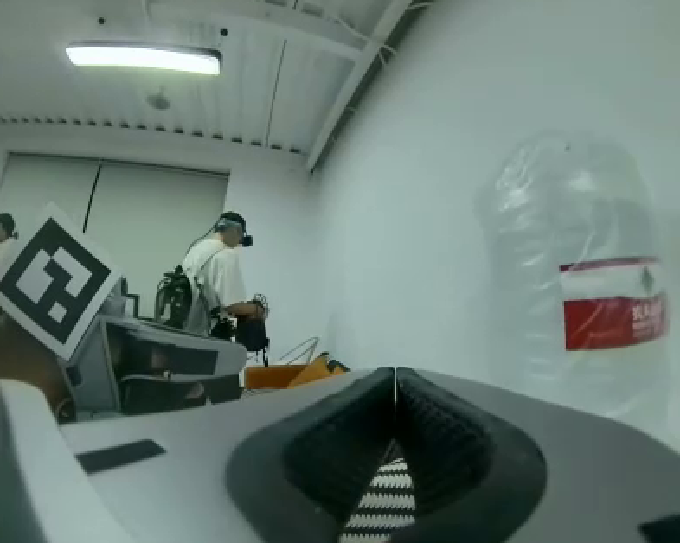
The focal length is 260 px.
The distance between the lens and the bottle near (585, 287) is 0.205 meters.
The spot at (402, 242) has a depth from the camera of 1.172 meters.
From the lens, the spot at (172, 263) is about 2.894 meters away.
Between the spot at (523, 156) and the spot at (433, 251), the nearer to the camera turns out to be the spot at (523, 156).
From where the picture was taken, the spot at (327, 7) is about 1.220 meters away.
